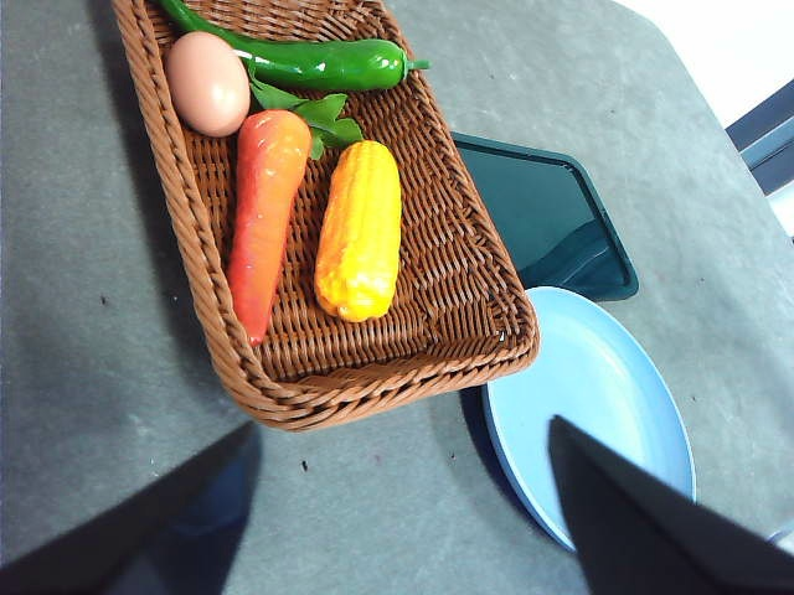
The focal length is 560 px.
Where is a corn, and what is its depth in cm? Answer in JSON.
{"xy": [361, 228], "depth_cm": 30.6}
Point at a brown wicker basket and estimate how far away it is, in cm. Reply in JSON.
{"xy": [496, 341], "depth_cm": 33.3}
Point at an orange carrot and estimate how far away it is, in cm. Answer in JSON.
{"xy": [267, 217], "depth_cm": 29.5}
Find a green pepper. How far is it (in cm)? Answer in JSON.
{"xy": [312, 63], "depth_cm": 37.3}
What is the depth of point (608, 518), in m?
0.092
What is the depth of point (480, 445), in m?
0.361
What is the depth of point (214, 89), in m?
0.310
